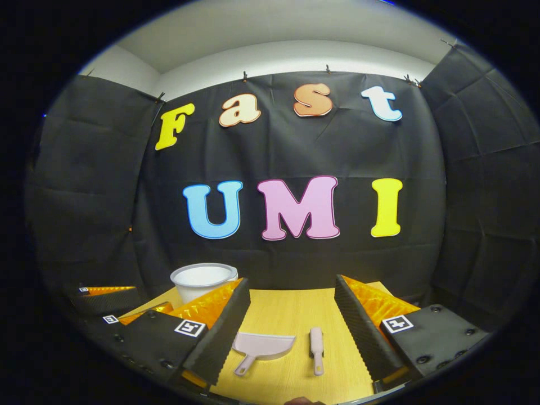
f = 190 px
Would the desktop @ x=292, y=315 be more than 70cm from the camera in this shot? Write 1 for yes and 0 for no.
0
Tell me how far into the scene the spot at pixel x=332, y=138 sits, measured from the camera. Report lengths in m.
approx. 0.473m
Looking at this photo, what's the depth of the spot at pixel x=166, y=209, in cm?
approx. 58.3cm
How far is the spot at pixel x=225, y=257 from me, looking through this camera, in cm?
approx. 53.1cm
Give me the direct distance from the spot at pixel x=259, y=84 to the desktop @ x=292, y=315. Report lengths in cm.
approx. 87.5cm
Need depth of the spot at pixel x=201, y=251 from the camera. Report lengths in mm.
approx. 551mm
